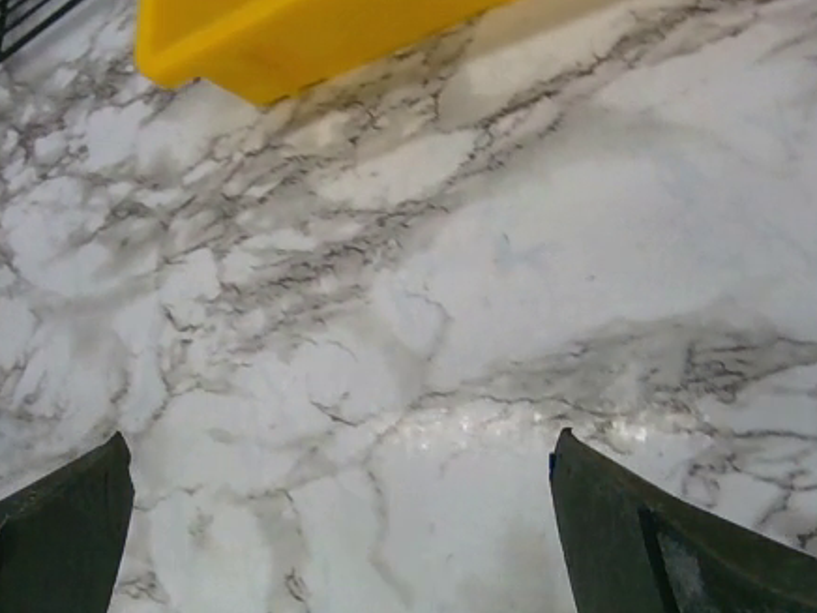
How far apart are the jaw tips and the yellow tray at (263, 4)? Approximately 19.8 cm.
